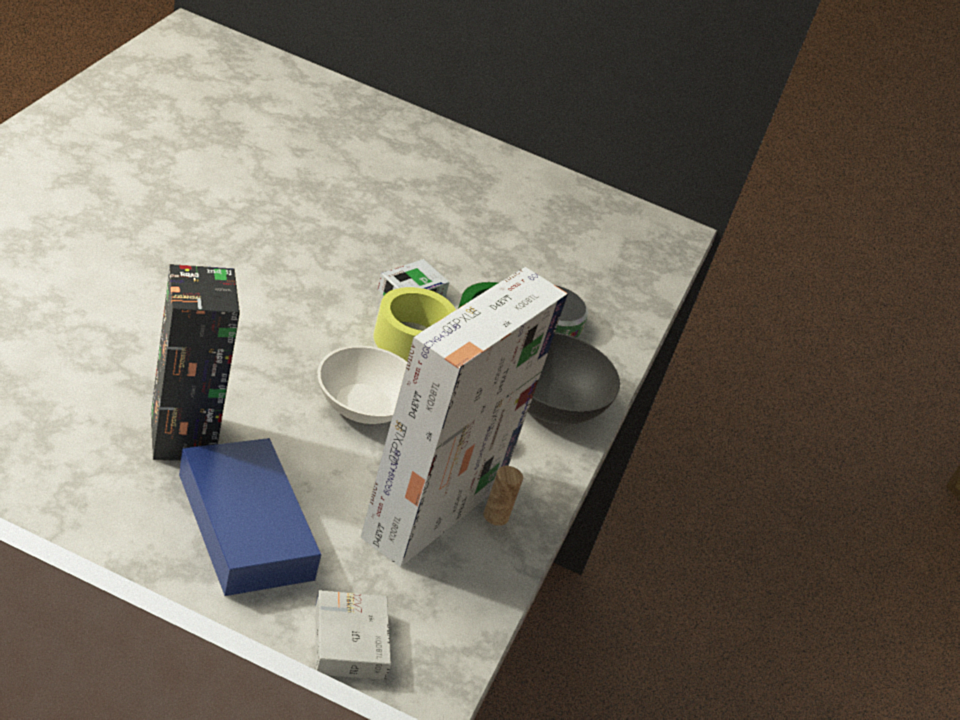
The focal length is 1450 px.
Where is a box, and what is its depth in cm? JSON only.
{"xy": [460, 412], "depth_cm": 143.1}
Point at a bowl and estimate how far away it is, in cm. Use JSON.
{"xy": [362, 382], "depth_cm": 174.6}
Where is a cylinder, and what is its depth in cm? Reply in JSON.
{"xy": [503, 495], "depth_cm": 159.2}
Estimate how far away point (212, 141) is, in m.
2.082
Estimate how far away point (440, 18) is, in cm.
220.2
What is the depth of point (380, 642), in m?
1.422
